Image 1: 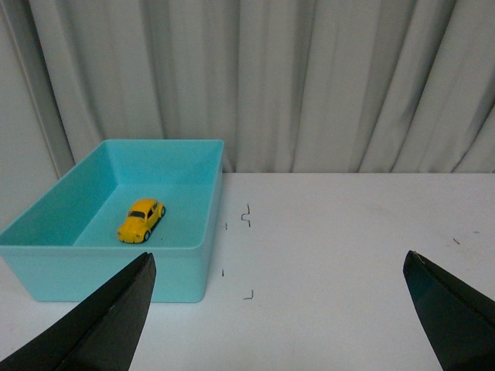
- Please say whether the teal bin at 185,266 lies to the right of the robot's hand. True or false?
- false
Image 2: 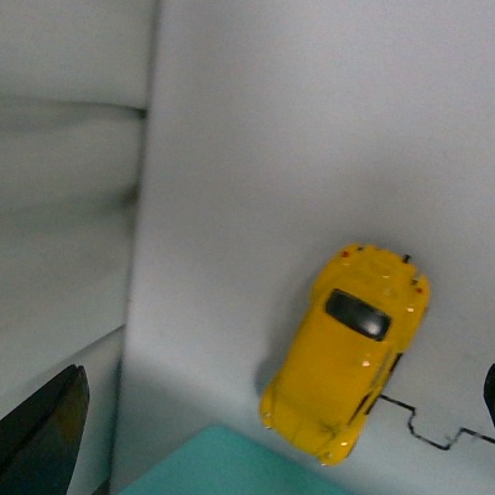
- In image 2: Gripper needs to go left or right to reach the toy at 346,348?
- right
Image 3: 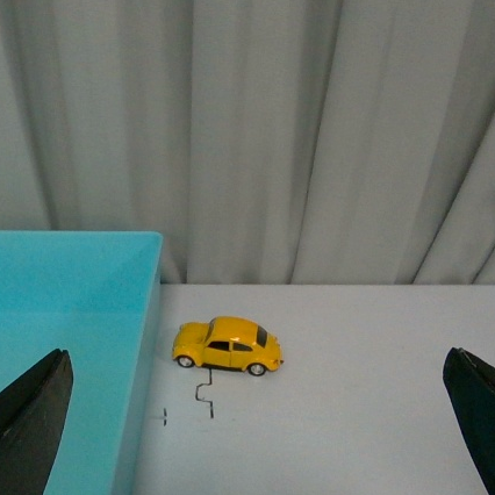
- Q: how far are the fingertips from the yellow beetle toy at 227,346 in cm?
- 33.7 centimetres
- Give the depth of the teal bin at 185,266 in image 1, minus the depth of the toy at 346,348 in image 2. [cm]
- 15.2 centimetres
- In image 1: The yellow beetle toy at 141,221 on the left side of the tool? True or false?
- true
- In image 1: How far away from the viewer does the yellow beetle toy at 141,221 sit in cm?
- 47.5 centimetres
